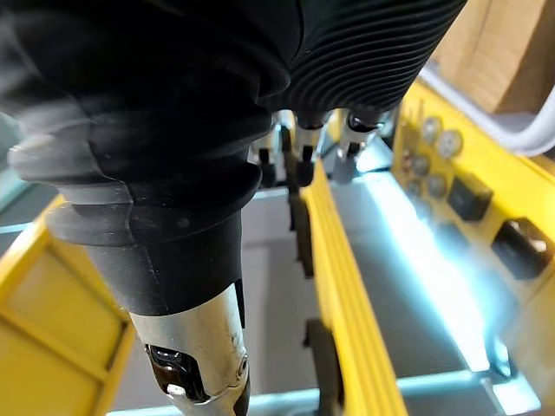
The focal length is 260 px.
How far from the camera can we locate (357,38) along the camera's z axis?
69 millimetres

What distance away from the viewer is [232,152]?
0.06 metres

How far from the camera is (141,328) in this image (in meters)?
0.08

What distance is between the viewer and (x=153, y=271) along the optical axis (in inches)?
2.74

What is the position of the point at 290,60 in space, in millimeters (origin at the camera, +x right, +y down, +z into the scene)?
(5, -39, 65)

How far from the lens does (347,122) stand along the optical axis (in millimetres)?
145

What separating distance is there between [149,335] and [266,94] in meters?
0.08

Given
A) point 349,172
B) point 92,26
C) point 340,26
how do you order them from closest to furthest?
1. point 92,26
2. point 340,26
3. point 349,172

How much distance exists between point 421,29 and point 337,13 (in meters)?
0.03

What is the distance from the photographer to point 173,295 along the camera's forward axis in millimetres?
75

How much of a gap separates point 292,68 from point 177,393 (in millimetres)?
112

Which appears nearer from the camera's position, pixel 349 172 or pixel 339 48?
pixel 339 48

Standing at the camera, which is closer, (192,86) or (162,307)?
(192,86)

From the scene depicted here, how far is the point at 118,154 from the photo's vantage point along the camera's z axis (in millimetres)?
51

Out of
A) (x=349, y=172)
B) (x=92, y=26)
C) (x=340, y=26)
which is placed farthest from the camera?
(x=349, y=172)

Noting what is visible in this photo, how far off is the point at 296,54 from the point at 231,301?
7.6 centimetres

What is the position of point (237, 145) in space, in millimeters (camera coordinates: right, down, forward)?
(-8, -18, 63)

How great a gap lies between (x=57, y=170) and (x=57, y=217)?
0.62 inches

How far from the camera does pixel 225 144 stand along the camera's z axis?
6.0 centimetres

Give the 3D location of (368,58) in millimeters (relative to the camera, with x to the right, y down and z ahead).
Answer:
(28, -46, 76)

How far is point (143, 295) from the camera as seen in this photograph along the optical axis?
74mm

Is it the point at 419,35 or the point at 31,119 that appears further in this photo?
the point at 419,35

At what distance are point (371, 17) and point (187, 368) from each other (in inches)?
4.48
